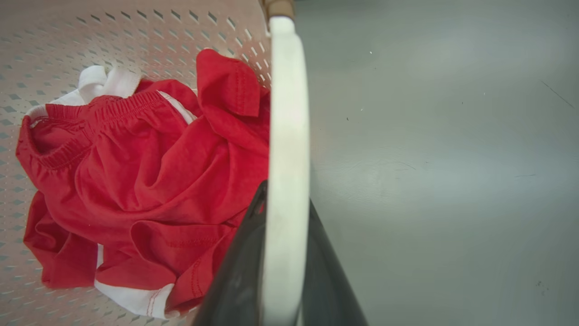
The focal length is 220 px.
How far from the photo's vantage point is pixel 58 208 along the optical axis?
0.182 m

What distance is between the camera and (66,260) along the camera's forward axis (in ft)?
0.581

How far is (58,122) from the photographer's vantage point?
0.196 metres

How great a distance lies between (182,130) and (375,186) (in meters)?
0.173

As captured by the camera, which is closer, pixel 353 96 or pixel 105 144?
pixel 105 144

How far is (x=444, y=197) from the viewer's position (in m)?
0.192

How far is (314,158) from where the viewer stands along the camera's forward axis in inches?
8.34

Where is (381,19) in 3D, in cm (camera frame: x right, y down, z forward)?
(8.3, -14.9, 20.1)

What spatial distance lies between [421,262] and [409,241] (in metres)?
0.021

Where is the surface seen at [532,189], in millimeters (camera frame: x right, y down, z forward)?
(204, 7, 179)

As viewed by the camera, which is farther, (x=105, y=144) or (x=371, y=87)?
(x=371, y=87)

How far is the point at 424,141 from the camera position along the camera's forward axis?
0.643 ft

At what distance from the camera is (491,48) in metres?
0.185

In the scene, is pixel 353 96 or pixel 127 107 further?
pixel 353 96

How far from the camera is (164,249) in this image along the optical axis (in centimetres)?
17.0

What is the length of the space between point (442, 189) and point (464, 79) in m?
0.098

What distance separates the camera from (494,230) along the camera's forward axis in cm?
18.4

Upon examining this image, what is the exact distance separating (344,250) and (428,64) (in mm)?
185

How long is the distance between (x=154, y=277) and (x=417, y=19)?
0.308 m

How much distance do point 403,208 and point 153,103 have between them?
0.228m

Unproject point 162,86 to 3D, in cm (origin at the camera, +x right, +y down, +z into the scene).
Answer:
(-10.8, -8.0, 18.4)
